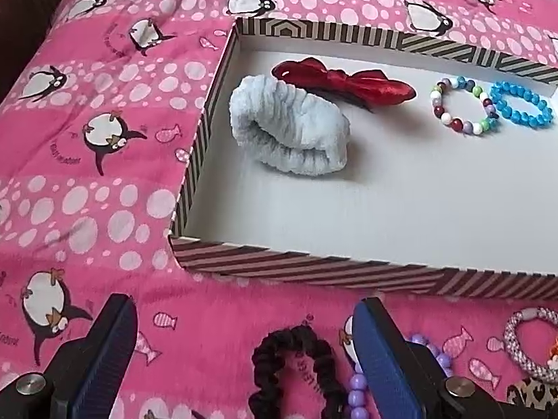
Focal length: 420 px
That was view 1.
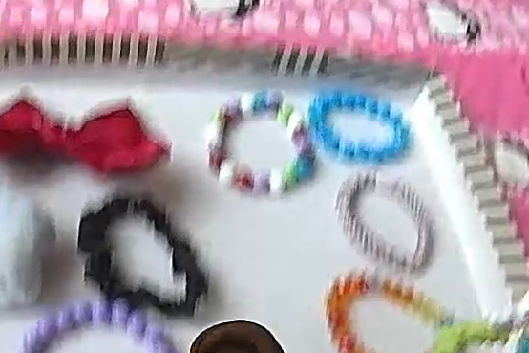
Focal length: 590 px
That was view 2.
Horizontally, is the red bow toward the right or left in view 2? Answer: left
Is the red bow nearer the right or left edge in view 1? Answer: right
